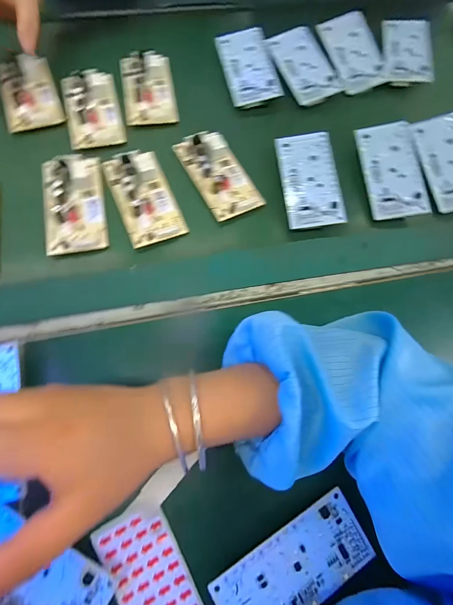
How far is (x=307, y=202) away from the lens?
0.327m

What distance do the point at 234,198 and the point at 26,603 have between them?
1.205ft

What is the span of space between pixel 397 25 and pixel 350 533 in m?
0.587

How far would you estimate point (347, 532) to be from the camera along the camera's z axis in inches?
9.19

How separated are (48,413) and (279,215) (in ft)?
0.898

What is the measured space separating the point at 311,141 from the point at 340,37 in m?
0.185

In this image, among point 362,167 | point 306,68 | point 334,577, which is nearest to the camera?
point 334,577

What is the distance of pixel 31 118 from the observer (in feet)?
1.153

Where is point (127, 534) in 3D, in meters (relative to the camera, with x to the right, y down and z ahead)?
(-0.075, 0.176, 0.236)

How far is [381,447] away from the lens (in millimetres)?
197

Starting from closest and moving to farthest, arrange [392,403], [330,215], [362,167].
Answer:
[392,403], [330,215], [362,167]

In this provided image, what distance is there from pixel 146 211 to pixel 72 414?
0.233m

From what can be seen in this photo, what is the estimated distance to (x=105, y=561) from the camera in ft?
0.747

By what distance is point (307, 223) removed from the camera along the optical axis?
32.1 cm

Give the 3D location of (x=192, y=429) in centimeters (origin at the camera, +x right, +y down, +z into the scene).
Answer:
(-2.0, 7.3, 18.0)

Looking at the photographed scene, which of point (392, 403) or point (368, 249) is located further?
point (368, 249)

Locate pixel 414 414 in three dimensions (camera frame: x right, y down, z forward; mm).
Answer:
(116, 69, 192)

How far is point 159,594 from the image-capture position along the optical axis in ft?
0.745

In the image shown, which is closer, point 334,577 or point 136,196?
point 334,577

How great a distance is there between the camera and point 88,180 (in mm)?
332

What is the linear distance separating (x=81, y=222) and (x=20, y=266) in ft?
0.240

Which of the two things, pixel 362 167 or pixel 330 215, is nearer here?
pixel 330 215

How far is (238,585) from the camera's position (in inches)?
8.43
